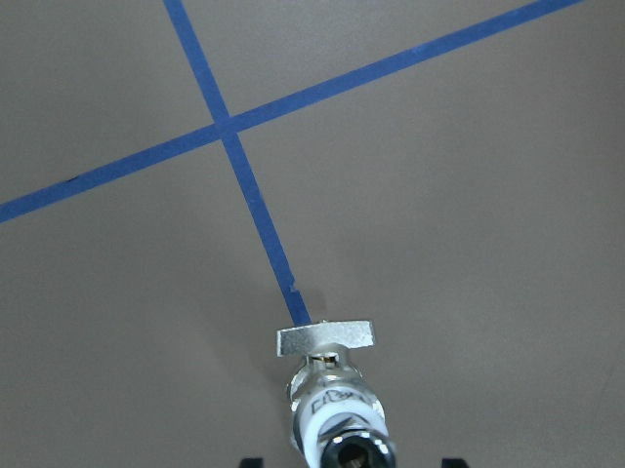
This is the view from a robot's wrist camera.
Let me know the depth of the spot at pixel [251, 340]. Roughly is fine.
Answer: 0.26 m.
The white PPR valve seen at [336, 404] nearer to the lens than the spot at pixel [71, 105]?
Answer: Yes.
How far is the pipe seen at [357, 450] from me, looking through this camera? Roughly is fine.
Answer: 0.16 m.
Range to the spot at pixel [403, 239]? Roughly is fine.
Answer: 0.27 m.
